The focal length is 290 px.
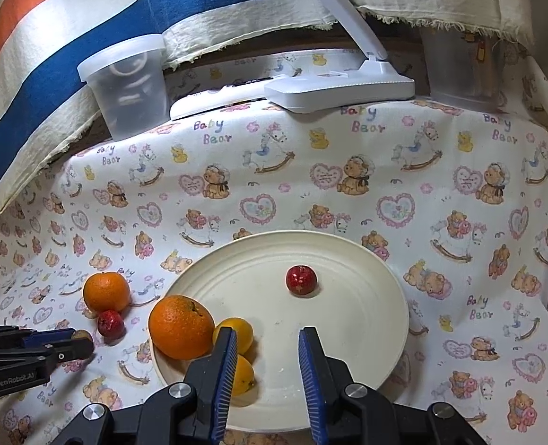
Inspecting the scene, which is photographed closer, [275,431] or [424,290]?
[275,431]

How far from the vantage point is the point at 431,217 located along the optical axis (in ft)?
0.77

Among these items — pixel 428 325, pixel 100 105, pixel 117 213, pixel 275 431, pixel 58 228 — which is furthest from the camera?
pixel 58 228

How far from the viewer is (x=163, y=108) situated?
0.29 meters

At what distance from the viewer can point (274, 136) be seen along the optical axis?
0.24 meters

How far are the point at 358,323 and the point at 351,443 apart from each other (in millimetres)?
152

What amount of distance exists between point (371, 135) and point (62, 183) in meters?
0.37

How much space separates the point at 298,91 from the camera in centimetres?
20.5

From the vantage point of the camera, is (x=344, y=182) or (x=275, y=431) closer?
(x=275, y=431)

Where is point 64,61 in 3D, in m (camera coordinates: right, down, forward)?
(-0.242, -0.202, 0.237)

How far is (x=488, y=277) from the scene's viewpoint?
8.25 inches

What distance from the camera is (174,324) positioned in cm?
17.9

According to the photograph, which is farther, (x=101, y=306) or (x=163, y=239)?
(x=163, y=239)

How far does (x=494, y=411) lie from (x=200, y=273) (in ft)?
0.90

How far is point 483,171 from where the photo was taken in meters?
0.20

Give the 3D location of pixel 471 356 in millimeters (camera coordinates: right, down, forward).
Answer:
(162, 102, 176)

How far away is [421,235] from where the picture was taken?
24.1 centimetres

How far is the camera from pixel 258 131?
242 millimetres

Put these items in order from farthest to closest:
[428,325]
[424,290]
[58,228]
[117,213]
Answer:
[58,228], [117,213], [424,290], [428,325]

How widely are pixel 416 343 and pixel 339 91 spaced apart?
0.685 ft

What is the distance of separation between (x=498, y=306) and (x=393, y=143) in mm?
187

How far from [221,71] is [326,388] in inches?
14.17

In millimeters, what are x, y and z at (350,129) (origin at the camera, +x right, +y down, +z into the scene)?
(62, -77, 225)
